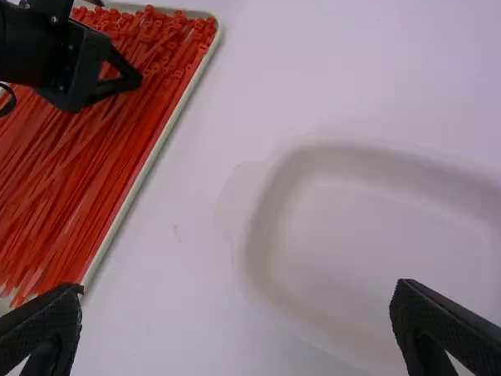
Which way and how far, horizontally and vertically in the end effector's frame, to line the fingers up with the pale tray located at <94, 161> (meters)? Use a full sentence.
The alignment correction needed for the pale tray located at <94, 161> in gripper coordinates is 0.146 meters to the left and 0.055 meters down.
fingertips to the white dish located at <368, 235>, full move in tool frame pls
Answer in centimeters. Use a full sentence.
The TCP reaches the white dish located at <368, 235> after a tool-frame translation of 10.0 centimeters to the right, 7.4 centimeters down and 13.6 centimeters forward.
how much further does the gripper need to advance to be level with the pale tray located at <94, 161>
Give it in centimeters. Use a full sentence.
The remaining forward travel before the fingers are even with the pale tray located at <94, 161> is 23.4 centimeters.
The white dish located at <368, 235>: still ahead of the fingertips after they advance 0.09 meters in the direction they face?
yep
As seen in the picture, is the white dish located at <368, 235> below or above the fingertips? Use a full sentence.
The white dish located at <368, 235> appears above the fingertips in the picture.
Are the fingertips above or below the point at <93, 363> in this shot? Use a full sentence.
In the shot, the fingertips are above the point at <93, 363>.
